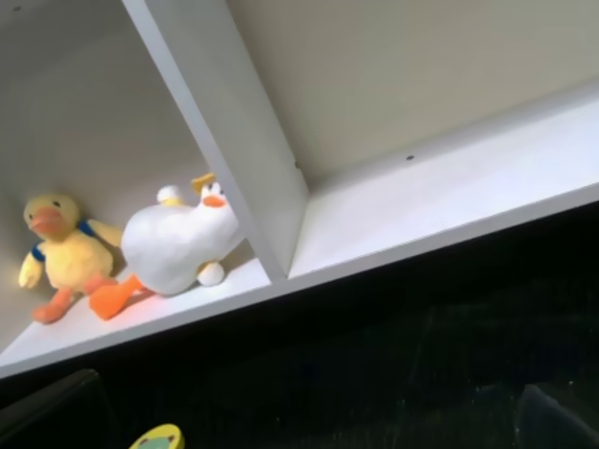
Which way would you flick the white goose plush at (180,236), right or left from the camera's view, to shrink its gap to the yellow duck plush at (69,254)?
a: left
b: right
a
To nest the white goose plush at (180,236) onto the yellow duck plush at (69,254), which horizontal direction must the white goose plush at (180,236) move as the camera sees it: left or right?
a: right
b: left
b
